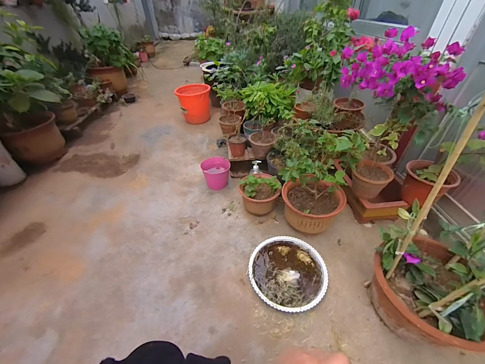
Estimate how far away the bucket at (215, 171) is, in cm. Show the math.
Edges: (215, 156), (215, 190)
Real size ≈ 21.5 cm
Apparent size = 190 - 156 = 34 px
Focal length ≈ 210 px
Distance = focal length · real size / apparent size = 210 · 21.5 / 34 = 132.8 cm
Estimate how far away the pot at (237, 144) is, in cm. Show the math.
Edges: (238, 133), (238, 157)
Real size ≈ 14.5 cm
Apparent size = 157 - 133 = 24 px
Distance = focal length · real size / apparent size = 210 · 14.5 / 24 = 126.9 cm
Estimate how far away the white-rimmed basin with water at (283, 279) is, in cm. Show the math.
Edges: (247, 273), (328, 273)
Real size ≈ 34.3 cm
Apparent size = 328 - 247 = 81 px
Distance = focal length · real size / apparent size = 210 · 34.3 / 81 = 88.9 cm
